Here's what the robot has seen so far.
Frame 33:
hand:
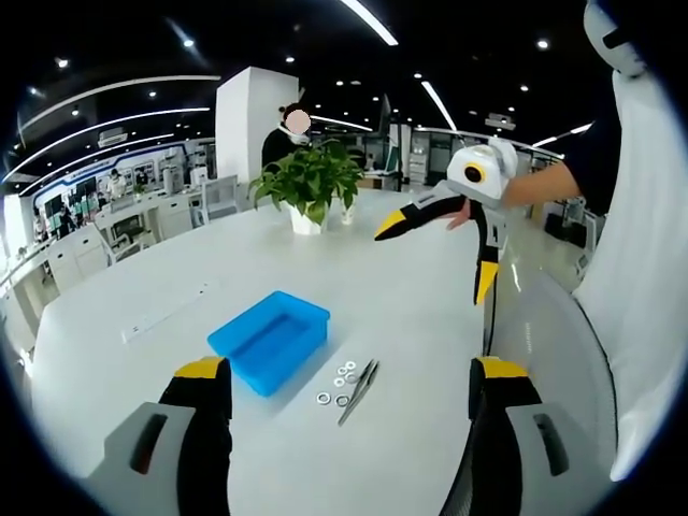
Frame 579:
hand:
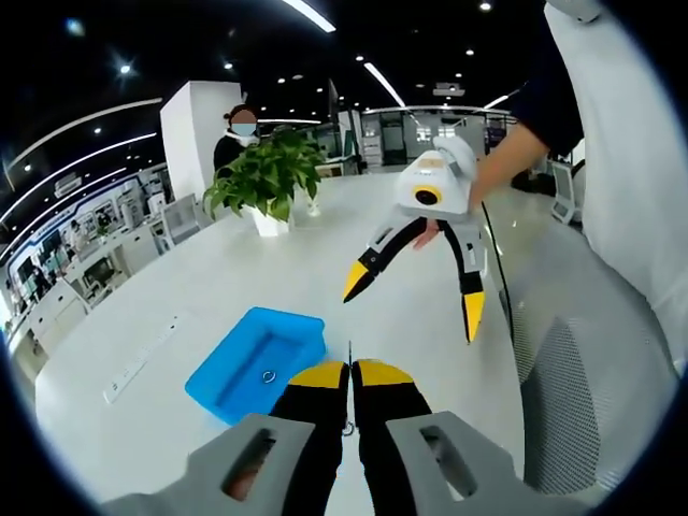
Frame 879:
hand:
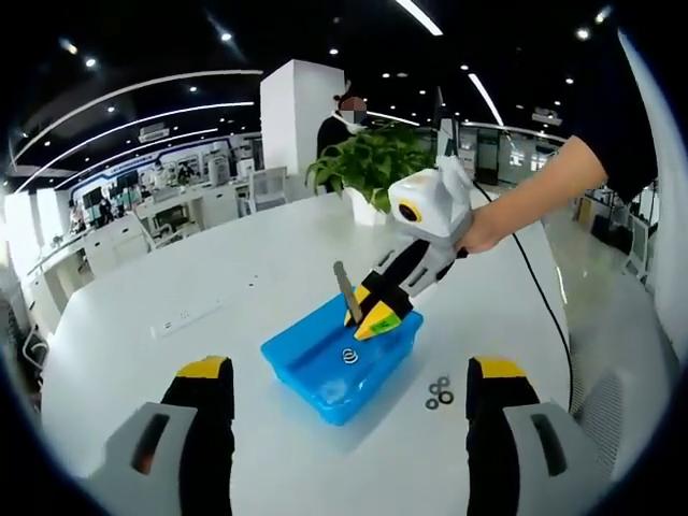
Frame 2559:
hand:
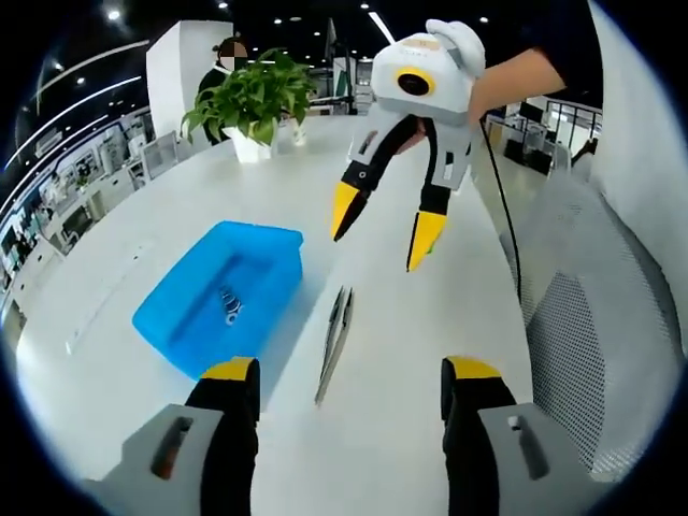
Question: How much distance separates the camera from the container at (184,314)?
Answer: around 19.7cm

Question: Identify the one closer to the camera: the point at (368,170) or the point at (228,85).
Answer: the point at (368,170)

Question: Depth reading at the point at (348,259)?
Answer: around 27.1cm

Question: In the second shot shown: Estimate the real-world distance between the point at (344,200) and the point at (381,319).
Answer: around 78.0cm

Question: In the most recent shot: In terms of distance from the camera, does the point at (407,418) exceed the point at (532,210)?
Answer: no

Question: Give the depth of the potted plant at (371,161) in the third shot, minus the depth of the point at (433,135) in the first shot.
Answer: -447.9cm

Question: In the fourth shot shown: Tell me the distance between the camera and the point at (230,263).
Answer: around 26.1cm

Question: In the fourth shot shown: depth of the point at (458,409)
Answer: around 6.4cm

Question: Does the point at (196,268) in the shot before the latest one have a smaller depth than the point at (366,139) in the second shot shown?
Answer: yes

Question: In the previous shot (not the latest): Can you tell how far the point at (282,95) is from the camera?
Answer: around 263.8cm

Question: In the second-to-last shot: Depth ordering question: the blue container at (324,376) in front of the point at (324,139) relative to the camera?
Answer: yes

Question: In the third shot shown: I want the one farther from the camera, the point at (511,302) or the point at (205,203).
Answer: the point at (205,203)

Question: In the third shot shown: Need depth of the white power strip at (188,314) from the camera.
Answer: around 34.6cm

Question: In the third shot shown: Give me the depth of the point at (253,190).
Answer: around 226.4cm

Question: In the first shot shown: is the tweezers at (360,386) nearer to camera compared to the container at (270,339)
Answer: yes

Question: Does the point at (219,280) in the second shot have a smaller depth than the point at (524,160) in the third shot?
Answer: yes

